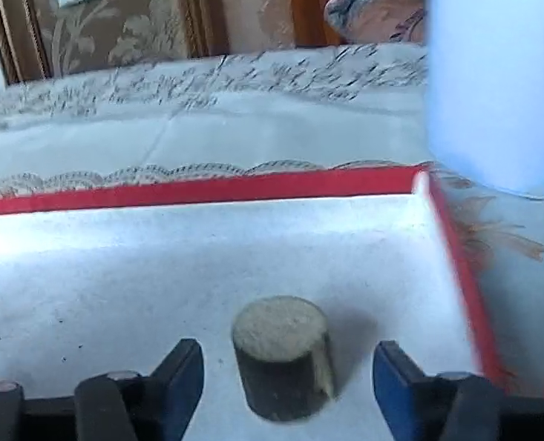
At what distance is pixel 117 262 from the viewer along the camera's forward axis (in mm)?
291

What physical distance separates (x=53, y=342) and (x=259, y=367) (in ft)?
0.398

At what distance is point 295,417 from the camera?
0.194 meters

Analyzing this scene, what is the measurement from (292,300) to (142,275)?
4.38 inches

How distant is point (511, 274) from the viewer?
247mm

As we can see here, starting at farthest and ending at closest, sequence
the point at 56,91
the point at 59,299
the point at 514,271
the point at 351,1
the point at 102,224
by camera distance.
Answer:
1. the point at 351,1
2. the point at 56,91
3. the point at 102,224
4. the point at 59,299
5. the point at 514,271

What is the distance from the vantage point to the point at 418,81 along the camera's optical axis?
1.545 ft

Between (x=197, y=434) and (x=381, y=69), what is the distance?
0.407 m

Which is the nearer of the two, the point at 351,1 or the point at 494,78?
the point at 494,78

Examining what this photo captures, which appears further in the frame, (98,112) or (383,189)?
(98,112)

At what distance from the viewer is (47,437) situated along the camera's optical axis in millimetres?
85

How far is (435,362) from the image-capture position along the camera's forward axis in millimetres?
207

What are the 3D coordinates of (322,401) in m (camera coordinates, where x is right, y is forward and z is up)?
(0.018, 0.196, -0.067)

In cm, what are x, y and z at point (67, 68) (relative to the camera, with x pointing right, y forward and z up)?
(-38.3, 95.9, 28.3)

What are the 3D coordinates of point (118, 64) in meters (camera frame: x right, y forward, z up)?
(-0.298, 1.013, 0.302)

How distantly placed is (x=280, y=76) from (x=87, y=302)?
1.065 feet

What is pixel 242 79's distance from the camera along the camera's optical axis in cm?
52.9

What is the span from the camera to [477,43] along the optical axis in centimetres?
28.9

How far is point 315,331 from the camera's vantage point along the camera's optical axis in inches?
7.25

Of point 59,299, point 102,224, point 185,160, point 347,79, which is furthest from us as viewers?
point 347,79

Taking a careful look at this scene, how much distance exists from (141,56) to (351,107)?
716 millimetres

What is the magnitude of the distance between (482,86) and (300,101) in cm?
18.9

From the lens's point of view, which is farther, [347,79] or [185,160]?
[347,79]
